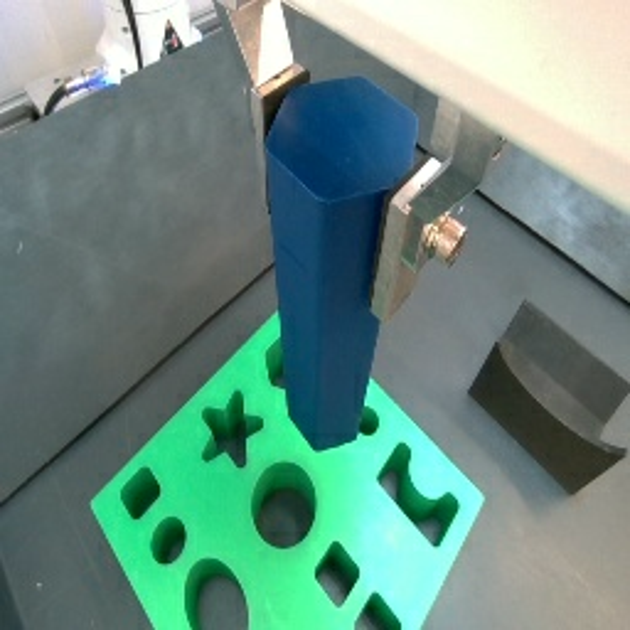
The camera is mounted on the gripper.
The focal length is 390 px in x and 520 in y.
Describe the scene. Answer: A gripper holds a long blue hexagonal block above a green board with holes of various shapes, including a star and circles. A dark block with a curved cutout lies on the gray surface to the right. Part of a white machine is visible in the background at the top left.
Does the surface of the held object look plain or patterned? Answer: Plain, with no pattern
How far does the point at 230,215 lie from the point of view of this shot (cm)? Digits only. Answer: 45.4
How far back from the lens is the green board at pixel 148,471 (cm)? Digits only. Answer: 32.7
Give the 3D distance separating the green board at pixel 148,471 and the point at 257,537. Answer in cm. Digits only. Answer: 10.4
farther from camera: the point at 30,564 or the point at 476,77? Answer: point at 30,564
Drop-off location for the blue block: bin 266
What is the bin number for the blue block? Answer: The blue block goes in bin 266.
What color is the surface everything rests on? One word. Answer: Gray
